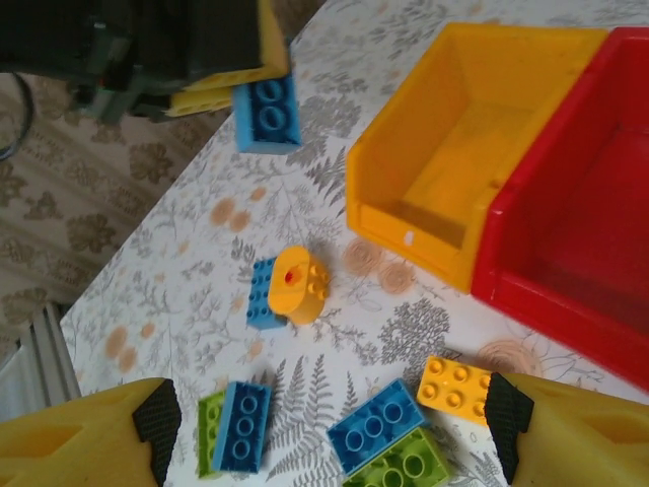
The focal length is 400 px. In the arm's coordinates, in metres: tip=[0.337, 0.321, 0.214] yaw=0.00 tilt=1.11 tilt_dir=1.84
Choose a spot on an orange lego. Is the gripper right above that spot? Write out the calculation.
Orange lego: at (457, 388)
Going straight down, the gripper lands at: (489, 462)
Offset right in the image: about -0.006 m
Offset up in the image: about 0.040 m
Image right, in the arm's axes = (cos(yaw), sin(yaw)) = (cos(0.00), sin(0.00)) = (1.000, 0.000)
Image up, in the arm's axes = (-sin(yaw), cos(yaw)) = (0.000, 1.000)
Move = offset right * image right + offset up * image up = -0.006 * (1.000, 0.000) + 0.040 * (0.000, 1.000) = (-0.006, 0.040) m
New position = tip + move = (0.337, 0.321) + (-0.006, 0.040) = (0.331, 0.361) m
Length of the move = sqrt((-0.006)^2 + 0.040^2) = 0.040 m
Lined up (within 0.02 m)? 0.040 >= 0.02, so no
